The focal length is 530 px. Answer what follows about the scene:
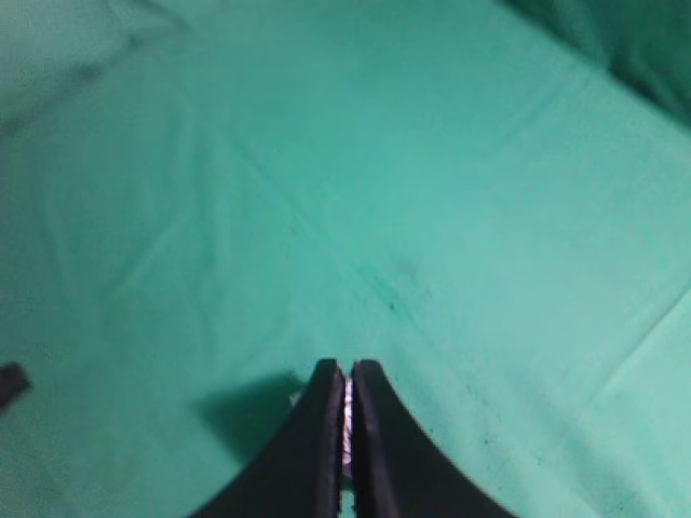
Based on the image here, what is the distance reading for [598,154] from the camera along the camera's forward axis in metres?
0.54

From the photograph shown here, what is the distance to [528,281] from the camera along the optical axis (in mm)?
496

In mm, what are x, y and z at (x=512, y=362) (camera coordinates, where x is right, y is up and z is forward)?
(145, -108, 469)

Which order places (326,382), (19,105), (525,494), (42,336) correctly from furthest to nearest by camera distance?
1. (19,105)
2. (42,336)
3. (525,494)
4. (326,382)

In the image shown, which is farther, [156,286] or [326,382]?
[156,286]

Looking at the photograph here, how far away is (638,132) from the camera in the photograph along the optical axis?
549 millimetres

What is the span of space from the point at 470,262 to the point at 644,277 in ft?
0.51

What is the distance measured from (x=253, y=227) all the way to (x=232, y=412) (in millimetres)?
179

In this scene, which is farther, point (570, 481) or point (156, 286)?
point (156, 286)

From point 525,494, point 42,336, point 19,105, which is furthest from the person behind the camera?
point 19,105

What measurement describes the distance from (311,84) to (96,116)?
247 millimetres

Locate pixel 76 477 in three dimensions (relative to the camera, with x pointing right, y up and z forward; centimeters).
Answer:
(-23.0, -20.2, 45.2)

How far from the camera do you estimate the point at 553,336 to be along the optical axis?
0.47 metres

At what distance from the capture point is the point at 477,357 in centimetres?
47.2

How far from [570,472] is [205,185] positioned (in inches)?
17.00

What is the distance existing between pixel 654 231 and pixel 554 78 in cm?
19.8

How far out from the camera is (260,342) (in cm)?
48.8

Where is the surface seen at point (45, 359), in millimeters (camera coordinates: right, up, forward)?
(-280, -112, 495)

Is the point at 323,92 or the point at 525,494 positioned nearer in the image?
the point at 525,494

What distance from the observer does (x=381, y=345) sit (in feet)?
1.57

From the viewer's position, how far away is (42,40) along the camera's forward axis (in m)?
0.56

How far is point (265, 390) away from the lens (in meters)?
0.47

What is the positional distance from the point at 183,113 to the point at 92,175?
0.388 ft
